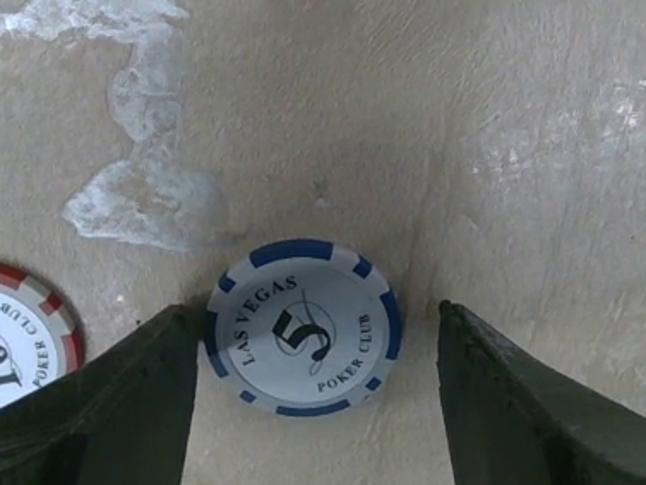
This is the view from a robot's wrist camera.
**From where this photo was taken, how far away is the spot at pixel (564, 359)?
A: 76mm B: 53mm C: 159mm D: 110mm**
C

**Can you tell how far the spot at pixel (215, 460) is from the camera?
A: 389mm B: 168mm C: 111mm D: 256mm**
B

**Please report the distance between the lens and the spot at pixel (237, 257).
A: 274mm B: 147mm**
B

